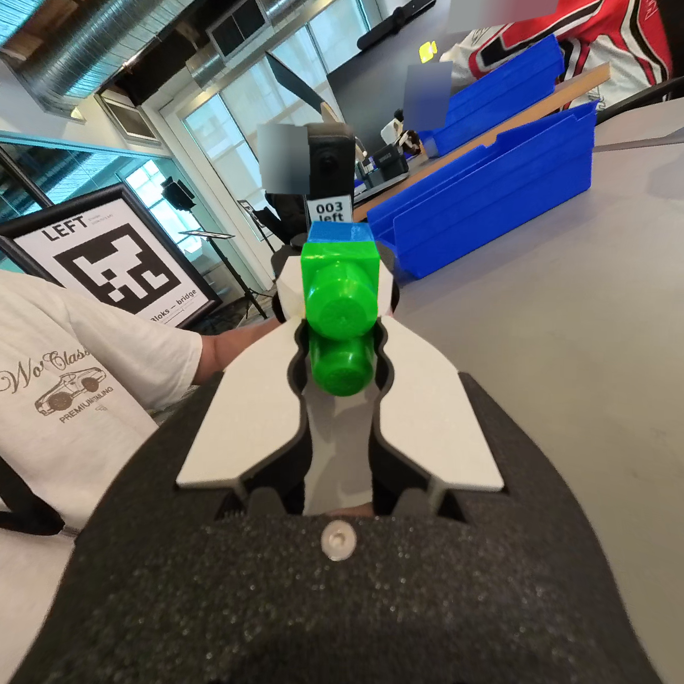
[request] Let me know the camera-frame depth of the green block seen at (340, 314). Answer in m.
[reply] It's about 0.106 metres away.
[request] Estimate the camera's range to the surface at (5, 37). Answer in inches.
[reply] 81.0 inches, roughly.
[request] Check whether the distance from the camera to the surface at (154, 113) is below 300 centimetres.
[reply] no
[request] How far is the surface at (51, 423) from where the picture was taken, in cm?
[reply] Somewhere near 28.7 centimetres.
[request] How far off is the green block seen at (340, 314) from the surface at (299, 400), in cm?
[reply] Somewhere around 3.8 centimetres.
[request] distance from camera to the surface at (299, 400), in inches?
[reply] Roughly 3.2 inches from the viewpoint.
